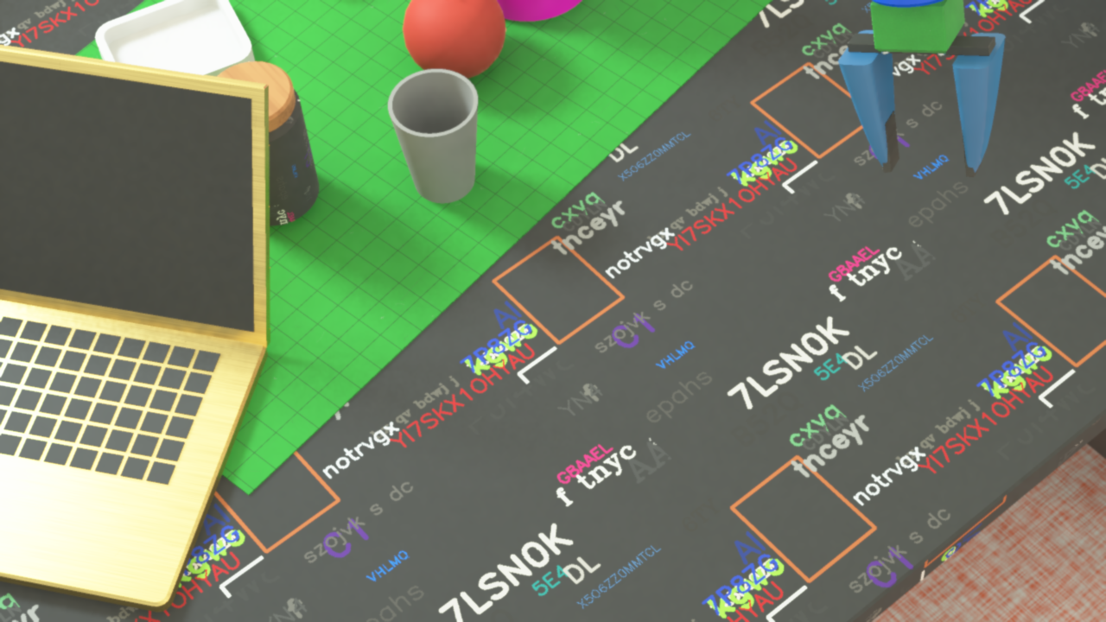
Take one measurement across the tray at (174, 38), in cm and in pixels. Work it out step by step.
Real span ≈ 12.2 cm
Endpoints: (96, 38), (247, 38)
Span in the image = 247 - 96 = 151 px
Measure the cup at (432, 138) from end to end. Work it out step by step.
Real span ≈ 10.0 cm
Endpoints: (432, 69), (432, 201)
Span in the image = 201 - 69 = 132 px
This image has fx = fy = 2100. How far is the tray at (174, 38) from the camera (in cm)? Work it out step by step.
Depth = focal length × real span / span in the image = 2100 × 12.2 / 151 = 169.7 cm
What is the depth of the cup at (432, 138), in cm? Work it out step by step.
Depth = focal length × real span / span in the image = 2100 × 10.0 / 132 = 159.1 cm
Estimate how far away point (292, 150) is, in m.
1.524
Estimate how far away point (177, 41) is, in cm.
169.7
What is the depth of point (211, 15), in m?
1.711
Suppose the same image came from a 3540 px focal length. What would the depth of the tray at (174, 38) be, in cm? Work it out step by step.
Depth = focal length × real span / span in the image = 3540 × 12.2 / 151 = 286.0 cm
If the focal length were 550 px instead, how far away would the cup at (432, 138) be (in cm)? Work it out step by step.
Depth = focal length × real span / span in the image = 550 × 10.0 / 132 = 41.7 cm
